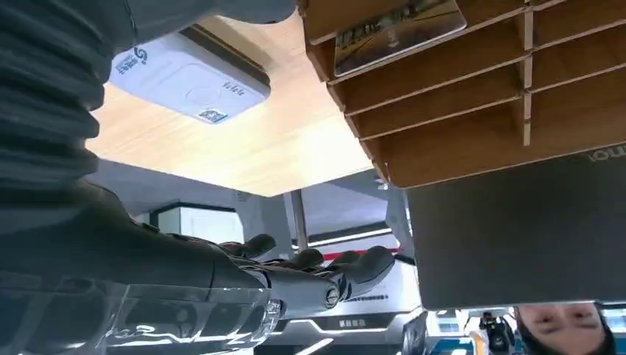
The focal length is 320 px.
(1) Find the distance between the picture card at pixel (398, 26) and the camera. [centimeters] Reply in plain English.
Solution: Seen from the camera, the picture card at pixel (398, 26) lies at a depth of 14.4 centimeters.
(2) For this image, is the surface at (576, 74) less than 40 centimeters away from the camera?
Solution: yes
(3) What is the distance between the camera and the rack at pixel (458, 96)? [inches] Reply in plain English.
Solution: From where the picture was taken, the rack at pixel (458, 96) is about 8.2 inches away.
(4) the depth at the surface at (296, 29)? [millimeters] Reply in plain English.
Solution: The surface at (296, 29) sits 271 millimeters from the camera.
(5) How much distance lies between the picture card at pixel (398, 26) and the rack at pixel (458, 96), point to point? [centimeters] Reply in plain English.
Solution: From the picture card at pixel (398, 26) to the rack at pixel (458, 96) it is 8.6 centimeters.
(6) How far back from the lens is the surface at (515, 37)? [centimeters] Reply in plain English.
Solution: The distance between the lens and the surface at (515, 37) is 17.3 centimeters.
